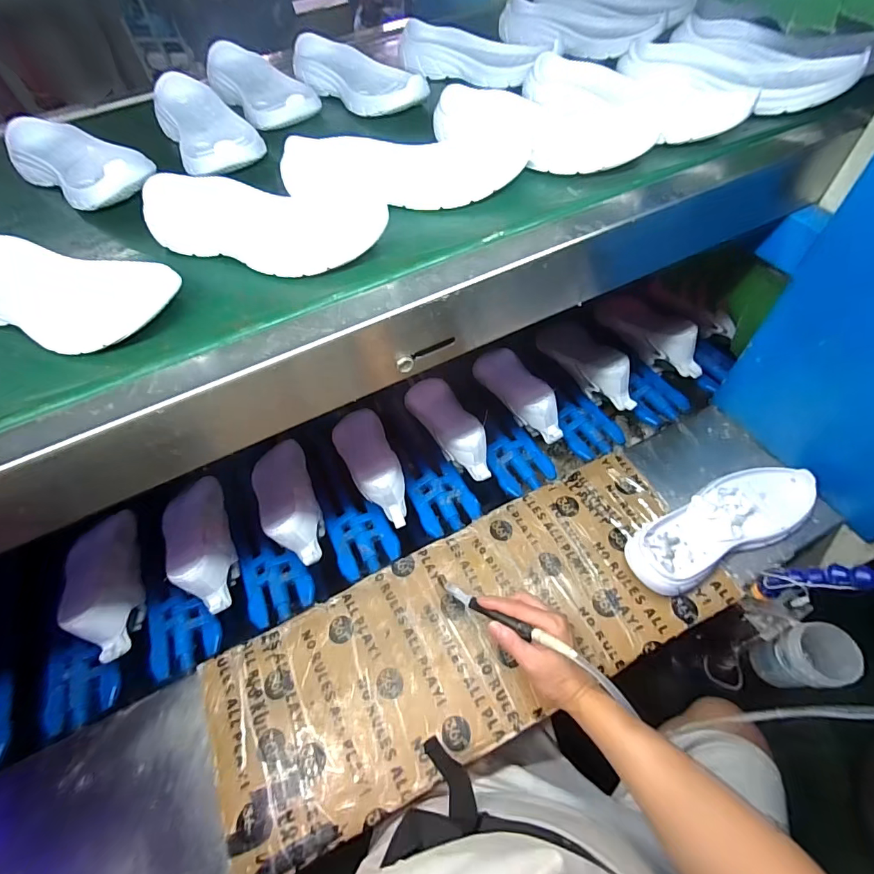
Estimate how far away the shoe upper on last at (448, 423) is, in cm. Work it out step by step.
Endpoints: (415, 383), (491, 476)
Real size ≈ 20.0 cm
Apparent size = sqrt((491 - 415)^2 + (476 - 383)^2) = 120 px
Focal length ≈ 440 px
Depth = focal length * real size / apparent size = 440 * 20.0 / 120 = 73.3 cm
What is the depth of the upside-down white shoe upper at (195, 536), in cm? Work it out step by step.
Endpoints: (191, 485), (220, 613)
Real size ≈ 19.5 cm
Apparent size = sqrt((220 - 191)^2 + (613 - 485)^2) = 131 px
Depth = focal length * real size / apparent size = 440 * 19.5 / 131 = 65.5 cm
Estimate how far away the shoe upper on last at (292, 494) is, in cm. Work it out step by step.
Endpoints: (274, 446), (309, 565)
Real size ≈ 19.1 cm
Apparent size = sqrt((309 - 274)^2 + (565 - 446)^2) = 124 px
Depth = focal length * real size / apparent size = 440 * 19.1 / 124 = 67.8 cm
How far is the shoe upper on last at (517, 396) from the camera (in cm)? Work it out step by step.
Endpoints: (481, 355), (562, 437)
Real size ≈ 19.8 cm
Apparent size = sqrt((562 - 481)^2 + (437 - 355)^2) = 115 px
Depth = focal length * real size / apparent size = 440 * 19.8 / 115 = 75.8 cm
